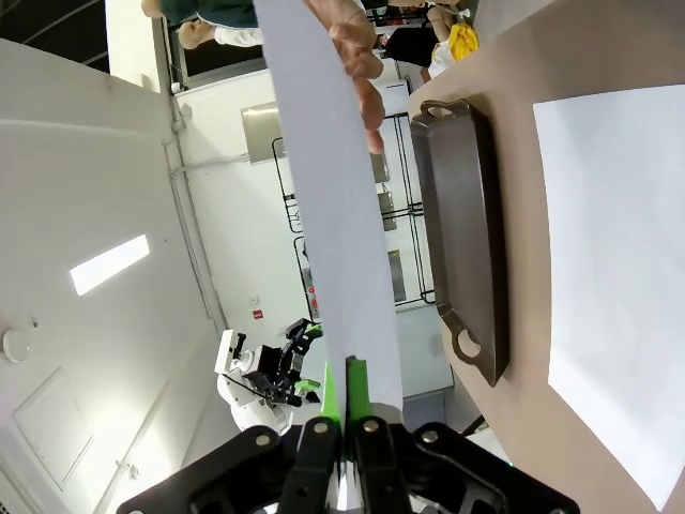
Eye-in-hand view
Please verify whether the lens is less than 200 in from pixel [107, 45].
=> yes
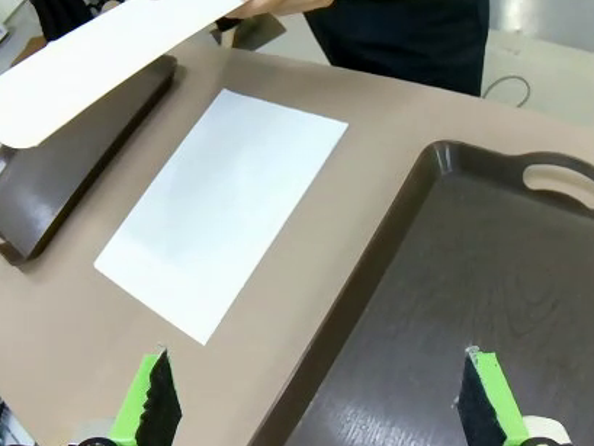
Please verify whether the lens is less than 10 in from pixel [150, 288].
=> no
